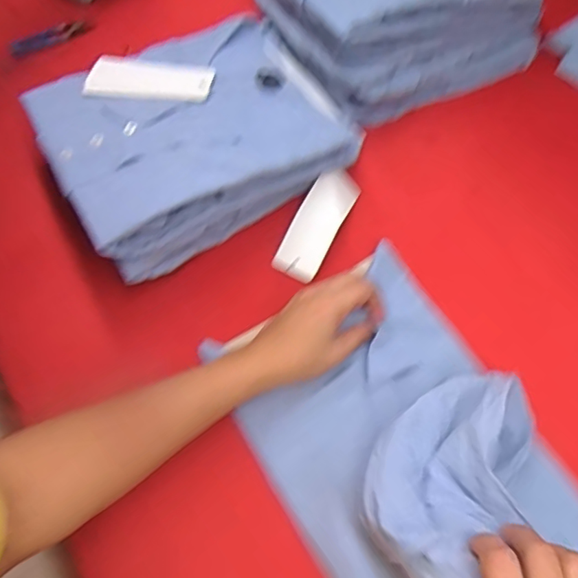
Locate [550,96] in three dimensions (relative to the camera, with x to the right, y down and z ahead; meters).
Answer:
(0.299, -0.220, 0.580)

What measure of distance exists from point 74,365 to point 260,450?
245 mm

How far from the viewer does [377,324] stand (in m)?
0.458

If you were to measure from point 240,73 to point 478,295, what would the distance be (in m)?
0.337

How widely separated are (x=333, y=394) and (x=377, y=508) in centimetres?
11.7

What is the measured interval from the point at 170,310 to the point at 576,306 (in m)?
0.418

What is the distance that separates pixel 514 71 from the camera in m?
0.594

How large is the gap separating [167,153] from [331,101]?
213 mm

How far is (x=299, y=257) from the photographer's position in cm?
51.4

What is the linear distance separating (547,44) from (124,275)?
0.540 metres

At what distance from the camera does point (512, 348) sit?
1.740ft

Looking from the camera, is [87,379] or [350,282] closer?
[350,282]

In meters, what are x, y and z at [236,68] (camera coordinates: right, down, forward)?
(-0.054, -0.230, 0.550)

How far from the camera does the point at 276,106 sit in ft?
1.735

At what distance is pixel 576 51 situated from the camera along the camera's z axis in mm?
584

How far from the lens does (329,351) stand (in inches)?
17.38

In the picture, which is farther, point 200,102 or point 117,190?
point 200,102

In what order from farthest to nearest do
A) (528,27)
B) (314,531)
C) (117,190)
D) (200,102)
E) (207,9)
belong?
(207,9) > (528,27) > (200,102) > (117,190) > (314,531)

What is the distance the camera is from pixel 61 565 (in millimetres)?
644

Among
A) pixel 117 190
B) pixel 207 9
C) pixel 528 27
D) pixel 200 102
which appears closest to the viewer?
pixel 117 190

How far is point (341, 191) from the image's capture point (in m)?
0.530

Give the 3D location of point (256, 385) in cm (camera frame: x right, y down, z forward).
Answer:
(-2.6, 7.8, 43.0)

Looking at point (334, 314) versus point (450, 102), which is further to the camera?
point (450, 102)
